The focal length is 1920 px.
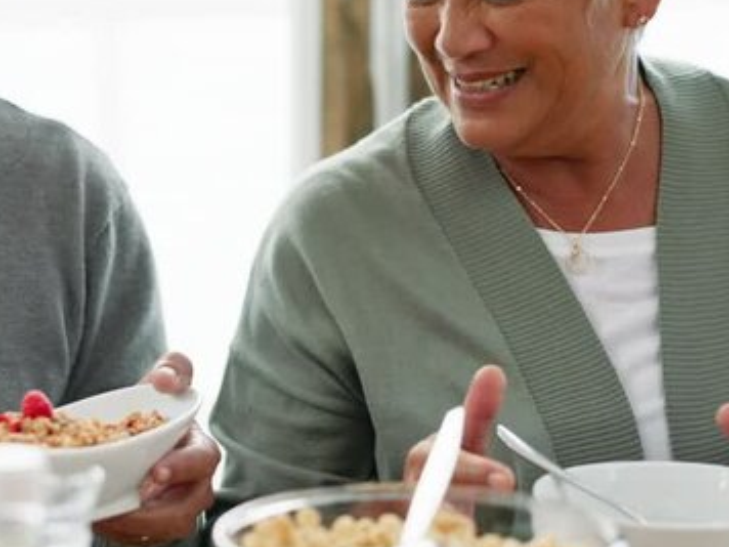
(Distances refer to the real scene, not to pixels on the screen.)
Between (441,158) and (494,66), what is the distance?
16cm

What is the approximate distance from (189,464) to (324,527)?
43 centimetres

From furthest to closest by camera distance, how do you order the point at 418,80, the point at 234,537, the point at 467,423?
the point at 418,80
the point at 467,423
the point at 234,537

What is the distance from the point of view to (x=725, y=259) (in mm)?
1997

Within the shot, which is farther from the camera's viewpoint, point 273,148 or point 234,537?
point 273,148

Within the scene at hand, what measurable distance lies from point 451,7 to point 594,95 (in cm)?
20

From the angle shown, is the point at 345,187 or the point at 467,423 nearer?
the point at 467,423

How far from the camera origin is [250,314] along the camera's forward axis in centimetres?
204

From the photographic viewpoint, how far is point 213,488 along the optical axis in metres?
1.91

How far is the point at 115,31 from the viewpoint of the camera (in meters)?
3.42

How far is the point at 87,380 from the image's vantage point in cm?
206

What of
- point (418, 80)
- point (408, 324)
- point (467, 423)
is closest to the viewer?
point (467, 423)

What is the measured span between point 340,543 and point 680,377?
2.49ft

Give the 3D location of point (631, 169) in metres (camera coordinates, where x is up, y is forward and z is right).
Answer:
(0.11, 2.07, 0.28)

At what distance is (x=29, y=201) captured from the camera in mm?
2032

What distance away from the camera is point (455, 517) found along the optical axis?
4.25ft

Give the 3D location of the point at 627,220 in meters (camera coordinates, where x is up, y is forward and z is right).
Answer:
(0.06, 2.03, 0.28)

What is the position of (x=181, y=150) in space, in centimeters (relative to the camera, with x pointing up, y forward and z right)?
(23, 350, -34)

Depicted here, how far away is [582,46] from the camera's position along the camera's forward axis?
6.42 ft

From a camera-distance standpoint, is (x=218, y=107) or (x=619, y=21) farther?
(x=218, y=107)

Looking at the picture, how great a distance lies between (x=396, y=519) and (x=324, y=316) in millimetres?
685

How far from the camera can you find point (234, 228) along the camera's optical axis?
3.54m

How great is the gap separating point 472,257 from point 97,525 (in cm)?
50
